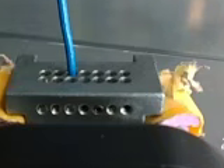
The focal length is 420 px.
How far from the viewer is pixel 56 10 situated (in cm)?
26.1

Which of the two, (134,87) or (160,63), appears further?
(160,63)

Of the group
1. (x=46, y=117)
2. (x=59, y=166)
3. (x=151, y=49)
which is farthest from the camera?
(x=151, y=49)

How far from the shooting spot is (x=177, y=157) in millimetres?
81

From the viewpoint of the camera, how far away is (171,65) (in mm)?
261

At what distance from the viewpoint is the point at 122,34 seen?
0.260 metres

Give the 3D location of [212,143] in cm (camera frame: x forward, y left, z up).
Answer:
(27.2, -6.3, -3.7)

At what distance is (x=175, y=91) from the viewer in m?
0.125

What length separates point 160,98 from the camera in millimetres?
114

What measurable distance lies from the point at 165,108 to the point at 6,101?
4.4 centimetres

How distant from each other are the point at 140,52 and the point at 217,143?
75 mm

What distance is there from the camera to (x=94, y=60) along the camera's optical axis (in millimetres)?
269

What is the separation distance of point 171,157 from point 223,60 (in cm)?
18.4

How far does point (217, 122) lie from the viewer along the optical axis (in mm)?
267

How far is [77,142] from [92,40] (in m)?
0.186

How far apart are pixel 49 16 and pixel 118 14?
0.147 ft

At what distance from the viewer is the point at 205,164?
81 millimetres

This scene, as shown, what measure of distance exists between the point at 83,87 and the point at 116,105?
0.035 ft

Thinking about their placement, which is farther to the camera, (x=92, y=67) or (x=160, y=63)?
(x=160, y=63)

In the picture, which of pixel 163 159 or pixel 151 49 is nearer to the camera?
pixel 163 159

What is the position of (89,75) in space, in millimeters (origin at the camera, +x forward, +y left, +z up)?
(123, 7, 3)

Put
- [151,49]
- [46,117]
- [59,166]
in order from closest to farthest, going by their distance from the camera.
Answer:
[59,166] < [46,117] < [151,49]

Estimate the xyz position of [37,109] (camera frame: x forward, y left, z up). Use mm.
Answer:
(115, 21, -7)
